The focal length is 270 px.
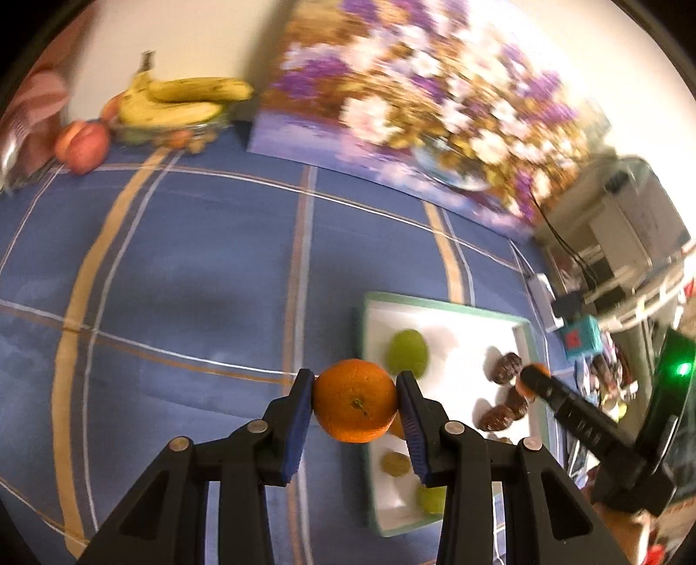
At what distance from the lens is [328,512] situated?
18.0 cm

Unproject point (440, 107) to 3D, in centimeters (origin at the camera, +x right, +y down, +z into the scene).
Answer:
(12.6, -28.2, 28.7)

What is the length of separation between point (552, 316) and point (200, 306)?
0.571 m

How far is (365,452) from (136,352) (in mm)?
218

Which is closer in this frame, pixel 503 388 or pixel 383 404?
pixel 383 404

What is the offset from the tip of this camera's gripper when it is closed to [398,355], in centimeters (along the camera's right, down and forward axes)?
(4.3, 1.1, 11.2)

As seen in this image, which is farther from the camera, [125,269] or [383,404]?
[125,269]

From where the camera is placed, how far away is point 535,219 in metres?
0.459

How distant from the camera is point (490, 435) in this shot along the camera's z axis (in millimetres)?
274

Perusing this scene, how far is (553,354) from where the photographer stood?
40.7cm

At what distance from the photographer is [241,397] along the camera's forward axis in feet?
0.653

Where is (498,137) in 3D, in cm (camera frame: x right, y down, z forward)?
(23.7, -27.2, 32.0)

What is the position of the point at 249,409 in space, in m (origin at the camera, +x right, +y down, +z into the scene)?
(-0.085, 0.085, 0.198)

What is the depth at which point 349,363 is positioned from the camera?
112 mm

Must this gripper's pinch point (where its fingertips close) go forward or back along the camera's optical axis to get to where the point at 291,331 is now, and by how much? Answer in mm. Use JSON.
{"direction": "forward", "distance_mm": 110}

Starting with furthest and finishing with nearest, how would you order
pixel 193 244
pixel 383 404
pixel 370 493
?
1. pixel 193 244
2. pixel 370 493
3. pixel 383 404

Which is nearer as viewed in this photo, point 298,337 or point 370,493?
point 370,493

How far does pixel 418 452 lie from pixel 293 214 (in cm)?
28.5

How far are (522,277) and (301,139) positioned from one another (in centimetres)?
47.8

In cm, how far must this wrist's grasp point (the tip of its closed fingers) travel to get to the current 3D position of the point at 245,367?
12.2

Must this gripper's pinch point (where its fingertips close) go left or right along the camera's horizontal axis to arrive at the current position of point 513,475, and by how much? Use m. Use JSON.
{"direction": "right", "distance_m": 0.049}

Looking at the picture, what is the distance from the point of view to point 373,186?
0.382 meters

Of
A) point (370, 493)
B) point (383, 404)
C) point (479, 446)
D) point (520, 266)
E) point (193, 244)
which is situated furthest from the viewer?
point (520, 266)

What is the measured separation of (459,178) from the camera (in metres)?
0.387

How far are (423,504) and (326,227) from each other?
0.317 metres

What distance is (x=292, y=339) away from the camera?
0.781ft

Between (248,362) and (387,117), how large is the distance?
1.148 feet
